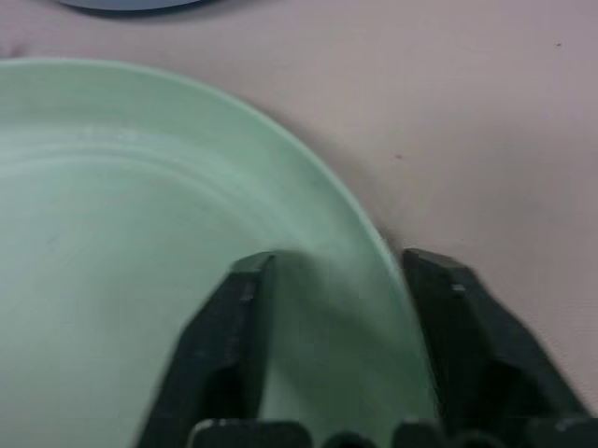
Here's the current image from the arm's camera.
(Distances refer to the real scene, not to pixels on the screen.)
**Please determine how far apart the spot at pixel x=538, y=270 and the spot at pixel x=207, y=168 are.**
10.2cm

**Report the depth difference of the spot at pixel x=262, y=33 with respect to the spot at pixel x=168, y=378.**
7.7cm

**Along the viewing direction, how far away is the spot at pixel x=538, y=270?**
10.4cm

